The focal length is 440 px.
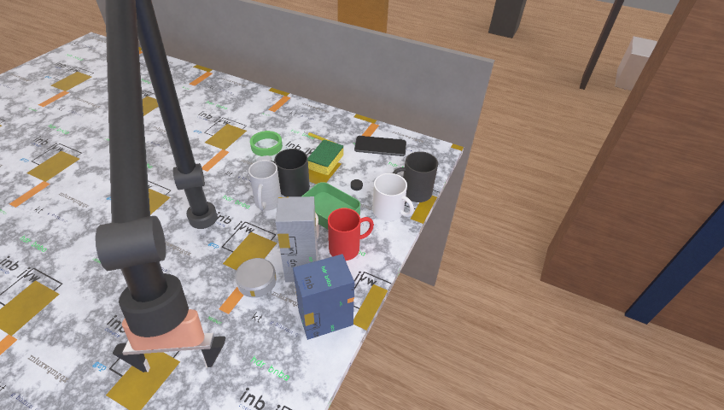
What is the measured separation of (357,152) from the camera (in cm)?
129.7

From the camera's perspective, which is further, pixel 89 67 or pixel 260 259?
pixel 89 67

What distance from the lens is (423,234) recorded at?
179.0 centimetres

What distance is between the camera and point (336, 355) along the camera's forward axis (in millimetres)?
860

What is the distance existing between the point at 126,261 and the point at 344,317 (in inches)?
18.97

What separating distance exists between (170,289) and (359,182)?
0.72 meters

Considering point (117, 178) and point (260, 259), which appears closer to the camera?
point (117, 178)

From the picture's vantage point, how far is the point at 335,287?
0.78m

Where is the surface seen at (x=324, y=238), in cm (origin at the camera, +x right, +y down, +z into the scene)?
(-9.0, 8.2, 106.4)

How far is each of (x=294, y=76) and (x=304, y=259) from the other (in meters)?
0.86

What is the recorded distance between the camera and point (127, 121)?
1.758ft

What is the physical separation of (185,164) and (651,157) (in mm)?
1412

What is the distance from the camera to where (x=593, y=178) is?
1.63 metres

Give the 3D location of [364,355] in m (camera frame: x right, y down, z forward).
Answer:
(0.012, 0.599, 1.749)

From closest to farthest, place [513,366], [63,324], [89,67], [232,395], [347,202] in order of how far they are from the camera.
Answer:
[232,395] < [63,324] < [347,202] < [89,67] < [513,366]

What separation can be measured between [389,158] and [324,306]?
0.59 metres

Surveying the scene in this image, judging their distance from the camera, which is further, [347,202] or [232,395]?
[347,202]

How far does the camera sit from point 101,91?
4.851ft

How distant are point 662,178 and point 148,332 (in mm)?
1585

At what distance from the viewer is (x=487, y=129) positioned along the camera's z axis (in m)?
2.84

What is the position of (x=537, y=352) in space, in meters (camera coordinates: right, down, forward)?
(0.710, 0.596, 1.782)

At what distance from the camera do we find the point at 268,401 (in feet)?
2.61

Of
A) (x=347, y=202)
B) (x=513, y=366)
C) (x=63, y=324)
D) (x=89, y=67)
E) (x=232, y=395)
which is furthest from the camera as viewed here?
(x=513, y=366)
